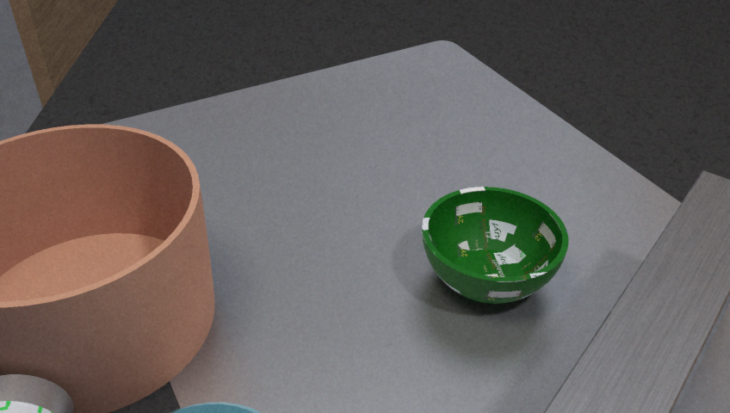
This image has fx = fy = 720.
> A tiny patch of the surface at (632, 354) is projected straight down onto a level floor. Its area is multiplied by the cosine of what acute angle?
0°
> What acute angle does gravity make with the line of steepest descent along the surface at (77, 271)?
90°
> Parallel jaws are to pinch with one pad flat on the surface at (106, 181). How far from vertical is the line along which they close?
88°
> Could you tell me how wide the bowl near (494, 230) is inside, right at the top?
7.9 cm
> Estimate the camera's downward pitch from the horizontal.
39°
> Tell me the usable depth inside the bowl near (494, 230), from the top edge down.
3.5 cm
